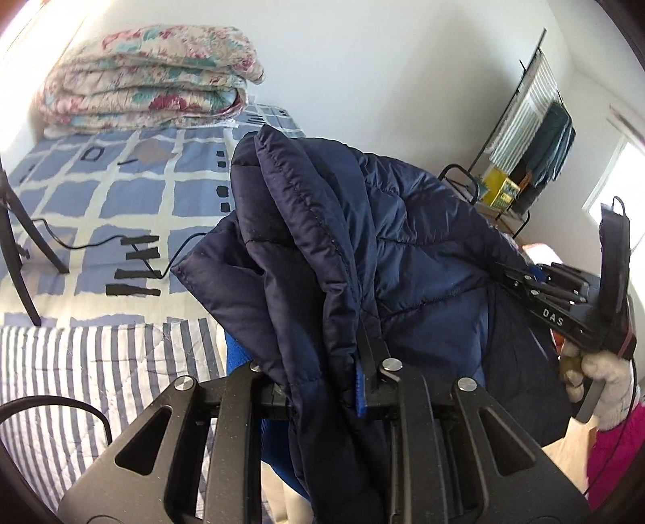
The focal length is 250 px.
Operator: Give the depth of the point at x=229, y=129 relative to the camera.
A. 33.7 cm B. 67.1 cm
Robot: B.
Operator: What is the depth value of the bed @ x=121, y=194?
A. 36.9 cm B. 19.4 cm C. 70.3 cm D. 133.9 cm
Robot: A.
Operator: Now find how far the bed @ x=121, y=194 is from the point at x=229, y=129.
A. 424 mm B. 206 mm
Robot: A.
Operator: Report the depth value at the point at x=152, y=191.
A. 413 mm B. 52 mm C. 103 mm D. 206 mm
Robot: A.
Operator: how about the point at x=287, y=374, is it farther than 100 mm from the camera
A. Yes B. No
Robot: B.
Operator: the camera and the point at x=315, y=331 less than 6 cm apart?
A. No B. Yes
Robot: A.
